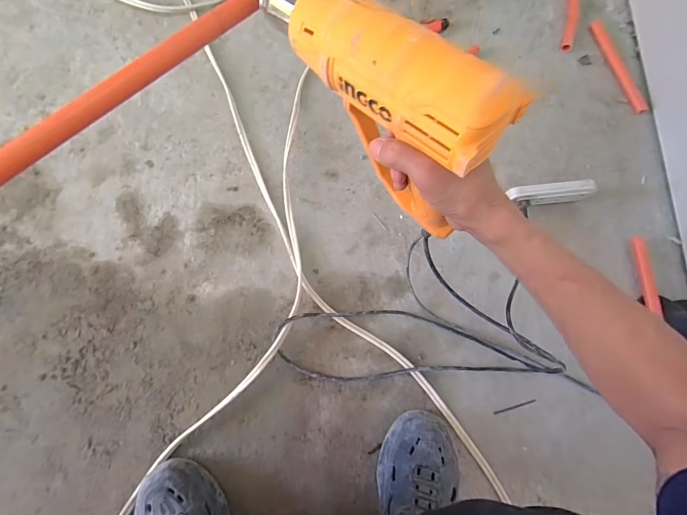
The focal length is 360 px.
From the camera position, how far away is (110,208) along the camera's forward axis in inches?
25.88

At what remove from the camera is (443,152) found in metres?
0.243

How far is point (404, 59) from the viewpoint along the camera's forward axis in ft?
0.759

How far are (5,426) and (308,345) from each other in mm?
477

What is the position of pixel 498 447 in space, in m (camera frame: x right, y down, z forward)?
(0.255, 0.310, 0.600)

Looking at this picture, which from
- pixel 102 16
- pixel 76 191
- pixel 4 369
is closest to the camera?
pixel 4 369

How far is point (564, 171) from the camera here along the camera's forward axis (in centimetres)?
69.9

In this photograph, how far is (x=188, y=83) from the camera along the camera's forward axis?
720mm

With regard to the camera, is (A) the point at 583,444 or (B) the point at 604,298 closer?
(B) the point at 604,298

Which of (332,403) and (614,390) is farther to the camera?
(332,403)

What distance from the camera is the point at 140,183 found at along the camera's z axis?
0.670 metres

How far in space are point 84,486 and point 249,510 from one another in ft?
0.820

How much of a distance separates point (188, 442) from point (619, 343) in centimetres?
58.4

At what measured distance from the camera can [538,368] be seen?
1.938 feet

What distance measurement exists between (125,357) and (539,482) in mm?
701

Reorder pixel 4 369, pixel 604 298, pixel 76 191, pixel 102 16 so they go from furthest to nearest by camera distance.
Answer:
pixel 102 16 > pixel 76 191 > pixel 4 369 > pixel 604 298

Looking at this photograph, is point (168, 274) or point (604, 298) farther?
point (168, 274)

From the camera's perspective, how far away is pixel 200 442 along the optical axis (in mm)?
580

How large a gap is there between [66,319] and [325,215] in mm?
465

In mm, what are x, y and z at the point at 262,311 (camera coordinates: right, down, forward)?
(-137, 90, 623)

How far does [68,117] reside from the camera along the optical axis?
289mm

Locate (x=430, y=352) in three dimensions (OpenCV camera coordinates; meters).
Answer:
(0.148, 0.160, 0.619)

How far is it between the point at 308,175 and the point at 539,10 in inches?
26.61
